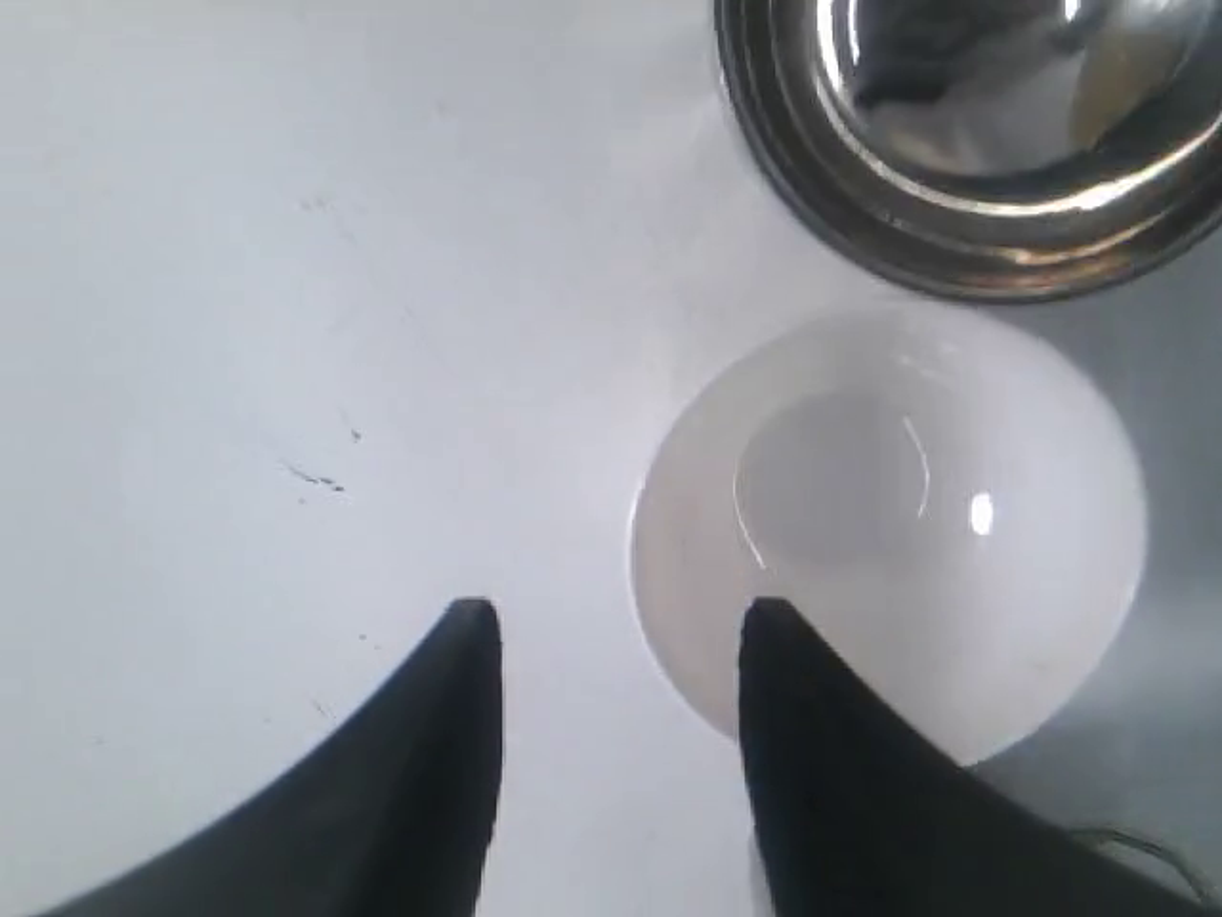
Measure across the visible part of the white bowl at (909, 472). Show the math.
Real span ~ 14.8 cm
Edges: (641, 496), (1143, 558)
Apparent span = sqrt((1143 - 641)**2 + (558 - 496)**2) = 506 px
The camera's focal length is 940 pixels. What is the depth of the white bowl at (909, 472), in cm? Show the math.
Distance = focal length * real span / apparent span = 940 * 14.8 / 506 = 27.5 cm
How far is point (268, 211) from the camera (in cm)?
25.0
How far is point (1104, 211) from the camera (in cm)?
24.8
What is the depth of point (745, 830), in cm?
28.8
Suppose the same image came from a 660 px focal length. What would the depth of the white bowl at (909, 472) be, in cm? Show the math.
Distance = focal length * real span / apparent span = 660 * 14.8 / 506 = 19.3 cm
